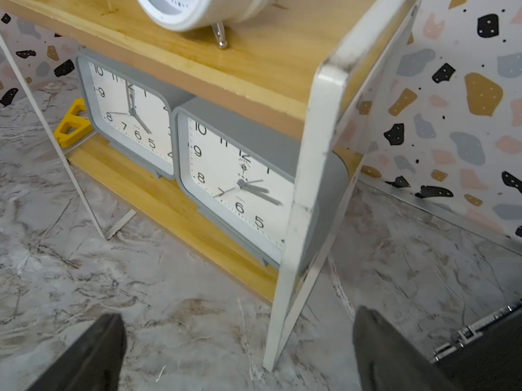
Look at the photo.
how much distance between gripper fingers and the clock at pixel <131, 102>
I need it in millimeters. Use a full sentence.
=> The gap between the jaw tips and the clock at pixel <131, 102> is about 262 millimeters.
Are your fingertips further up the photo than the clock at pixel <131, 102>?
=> No.
